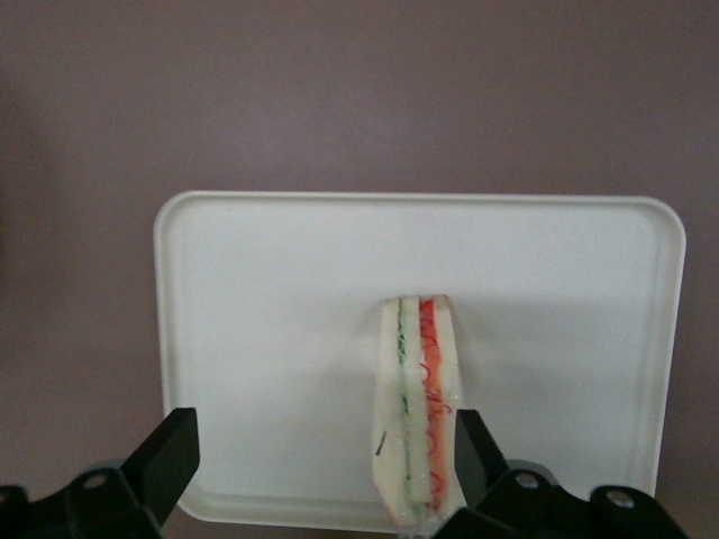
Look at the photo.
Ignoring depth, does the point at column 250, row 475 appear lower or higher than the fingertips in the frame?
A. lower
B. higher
A
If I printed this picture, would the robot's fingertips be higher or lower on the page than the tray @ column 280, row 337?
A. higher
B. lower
B
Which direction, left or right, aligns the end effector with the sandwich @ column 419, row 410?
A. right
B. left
A
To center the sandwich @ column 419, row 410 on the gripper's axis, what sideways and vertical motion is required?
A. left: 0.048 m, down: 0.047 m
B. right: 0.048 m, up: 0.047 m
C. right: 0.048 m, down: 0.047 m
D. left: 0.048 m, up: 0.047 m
C
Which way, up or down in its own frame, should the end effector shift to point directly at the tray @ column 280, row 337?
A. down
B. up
A
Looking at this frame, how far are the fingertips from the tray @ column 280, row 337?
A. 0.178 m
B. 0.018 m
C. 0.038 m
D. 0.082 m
A
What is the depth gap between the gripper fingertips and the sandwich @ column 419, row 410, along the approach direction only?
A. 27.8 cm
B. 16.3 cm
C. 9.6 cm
C
